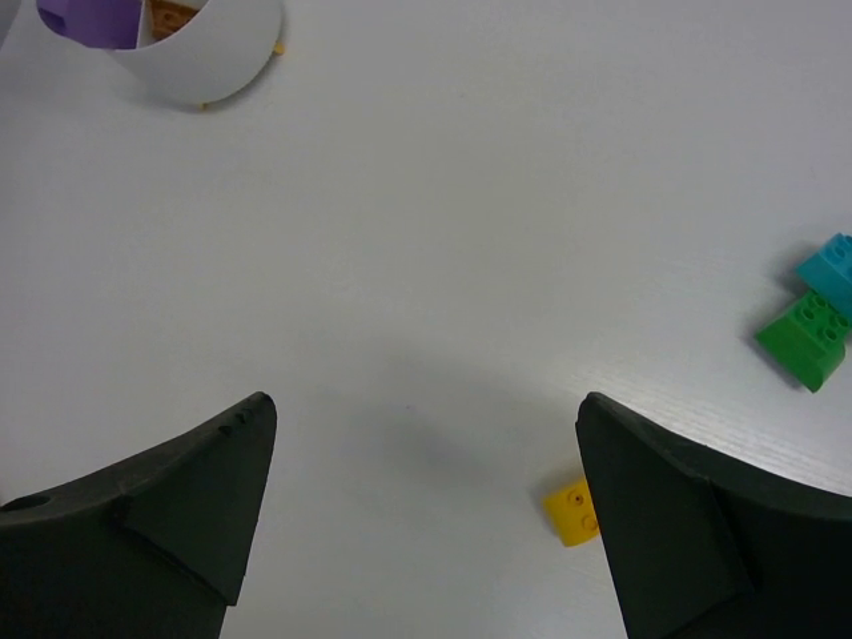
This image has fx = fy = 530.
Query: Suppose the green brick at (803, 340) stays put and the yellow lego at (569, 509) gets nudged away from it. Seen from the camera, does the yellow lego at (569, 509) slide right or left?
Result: left
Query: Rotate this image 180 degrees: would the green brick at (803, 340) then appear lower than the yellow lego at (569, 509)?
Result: yes
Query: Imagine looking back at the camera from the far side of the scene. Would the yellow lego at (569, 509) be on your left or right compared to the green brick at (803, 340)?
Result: right
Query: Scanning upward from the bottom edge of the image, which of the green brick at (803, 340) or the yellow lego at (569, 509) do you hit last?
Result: the green brick
